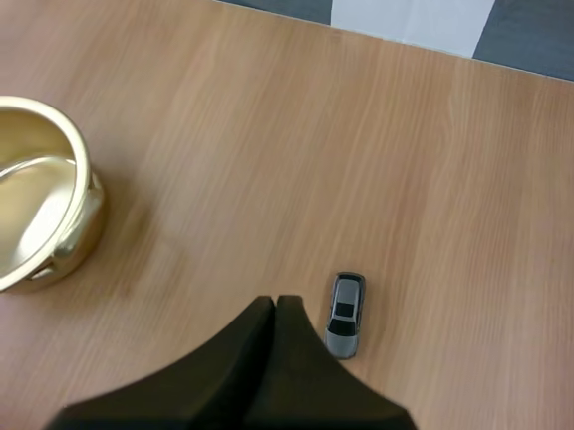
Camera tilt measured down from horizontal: 71°
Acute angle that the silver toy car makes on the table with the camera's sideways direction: 79°
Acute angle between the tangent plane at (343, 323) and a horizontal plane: 19°
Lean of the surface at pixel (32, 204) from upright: 89°
